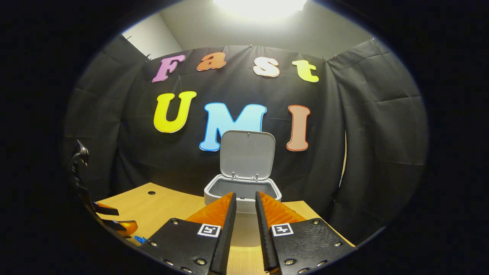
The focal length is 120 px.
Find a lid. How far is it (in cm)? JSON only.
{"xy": [246, 145], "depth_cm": 41.8}
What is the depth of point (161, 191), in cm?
57.3
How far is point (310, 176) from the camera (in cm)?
67.7
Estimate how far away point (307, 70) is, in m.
0.665
